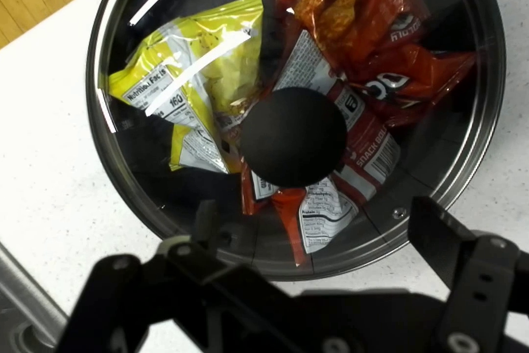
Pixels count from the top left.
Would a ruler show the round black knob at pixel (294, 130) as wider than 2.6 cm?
yes

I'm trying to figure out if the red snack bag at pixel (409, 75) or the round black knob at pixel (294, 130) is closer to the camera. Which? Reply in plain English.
Pretty sure it's the round black knob.

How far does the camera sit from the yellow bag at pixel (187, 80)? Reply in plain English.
Close to 22.3 cm.

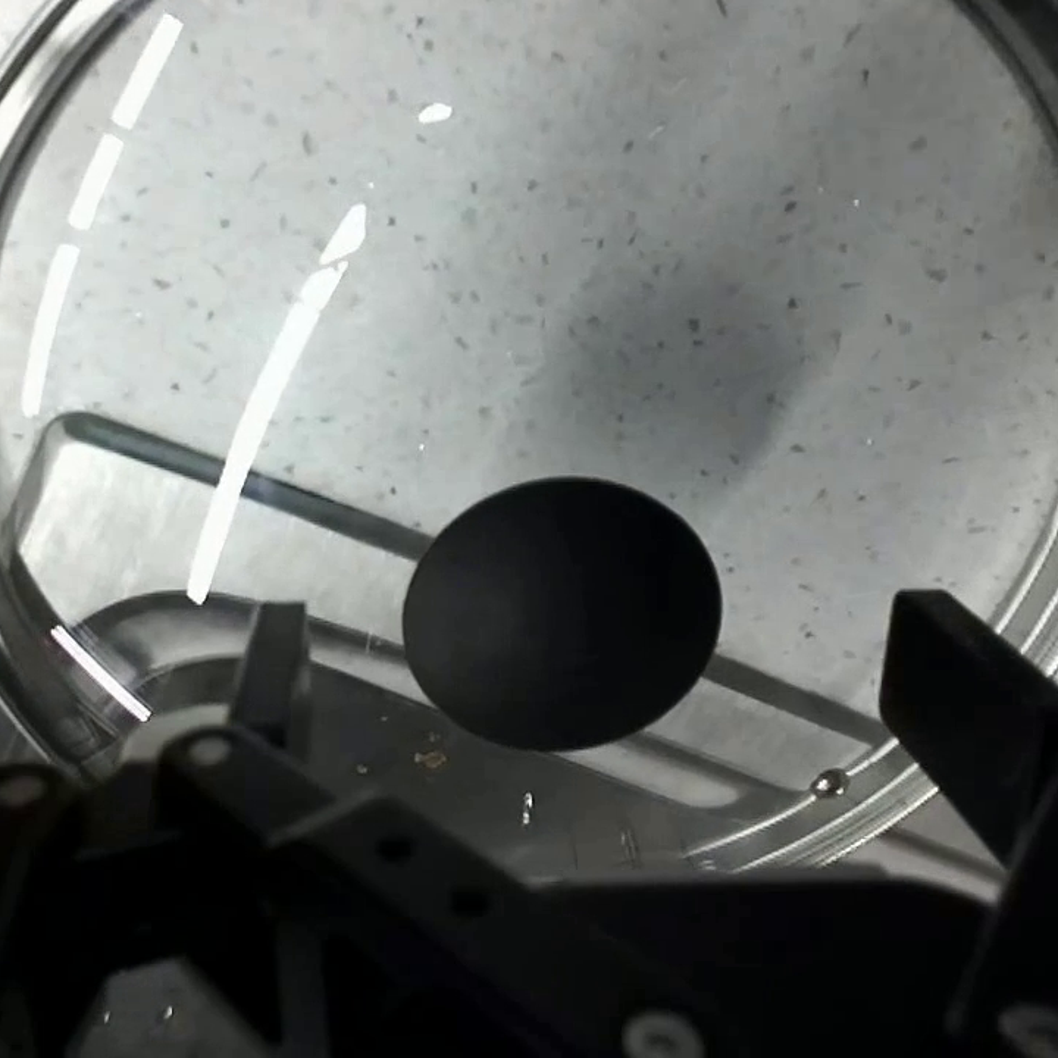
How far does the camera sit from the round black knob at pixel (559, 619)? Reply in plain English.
Close to 19.4 cm.

